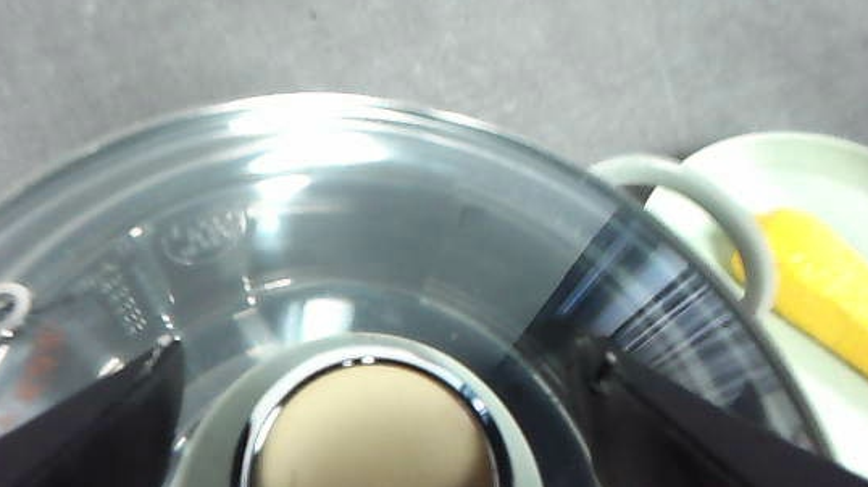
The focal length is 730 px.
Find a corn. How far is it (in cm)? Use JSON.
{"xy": [831, 291], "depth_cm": 31.9}
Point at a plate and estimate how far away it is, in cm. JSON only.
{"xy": [828, 178], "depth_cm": 38.3}
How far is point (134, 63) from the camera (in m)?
0.402
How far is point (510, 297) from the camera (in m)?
0.239
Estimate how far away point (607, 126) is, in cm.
40.5
